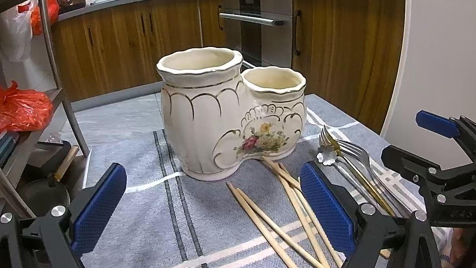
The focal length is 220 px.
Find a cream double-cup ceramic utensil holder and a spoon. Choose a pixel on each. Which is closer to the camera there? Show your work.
Cream double-cup ceramic utensil holder: at (232, 114), depth: about 19.8 cm
Spoon: at (327, 157), depth: about 24.5 cm
Compare the depths: 19.8 < 24.5
Closer to the camera: cream double-cup ceramic utensil holder
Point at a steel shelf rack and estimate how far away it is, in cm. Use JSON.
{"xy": [49, 25], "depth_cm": 60.9}
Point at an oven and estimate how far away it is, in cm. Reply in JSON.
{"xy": [260, 30], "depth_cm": 85.0}
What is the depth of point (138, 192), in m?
0.224
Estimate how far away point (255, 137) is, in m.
0.228
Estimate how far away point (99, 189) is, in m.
0.082
